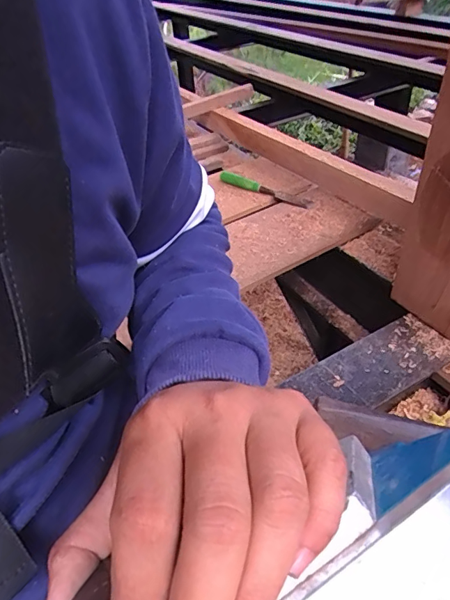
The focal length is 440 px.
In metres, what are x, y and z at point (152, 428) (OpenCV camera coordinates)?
(-0.026, 0.046, 0.157)

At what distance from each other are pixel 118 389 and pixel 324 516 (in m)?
0.17

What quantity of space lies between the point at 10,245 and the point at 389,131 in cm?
142.4

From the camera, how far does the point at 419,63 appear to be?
1978mm

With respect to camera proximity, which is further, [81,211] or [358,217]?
[358,217]

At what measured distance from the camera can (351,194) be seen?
3.002ft

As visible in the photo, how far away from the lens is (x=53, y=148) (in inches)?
7.56

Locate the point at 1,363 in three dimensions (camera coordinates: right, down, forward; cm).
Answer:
(-8.3, 2.4, 16.2)

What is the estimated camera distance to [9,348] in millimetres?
167

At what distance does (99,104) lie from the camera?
8.08 inches

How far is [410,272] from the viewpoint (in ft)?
2.18

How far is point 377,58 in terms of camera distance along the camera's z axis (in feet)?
6.77

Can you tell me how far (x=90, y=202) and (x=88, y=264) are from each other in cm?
3.0

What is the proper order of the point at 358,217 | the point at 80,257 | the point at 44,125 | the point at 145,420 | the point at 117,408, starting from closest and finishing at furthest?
the point at 145,420, the point at 44,125, the point at 80,257, the point at 117,408, the point at 358,217

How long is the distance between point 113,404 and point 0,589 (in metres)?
0.11

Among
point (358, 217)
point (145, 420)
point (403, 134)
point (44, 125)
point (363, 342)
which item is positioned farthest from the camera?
point (403, 134)

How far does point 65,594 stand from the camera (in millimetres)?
164

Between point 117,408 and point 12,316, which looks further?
point 117,408

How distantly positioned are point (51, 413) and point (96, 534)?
84 millimetres

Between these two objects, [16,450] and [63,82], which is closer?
[63,82]

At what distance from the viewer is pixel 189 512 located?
0.13 m

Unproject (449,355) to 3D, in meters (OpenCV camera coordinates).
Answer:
(0.322, 0.079, 0.628)

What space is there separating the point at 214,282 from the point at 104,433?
127mm
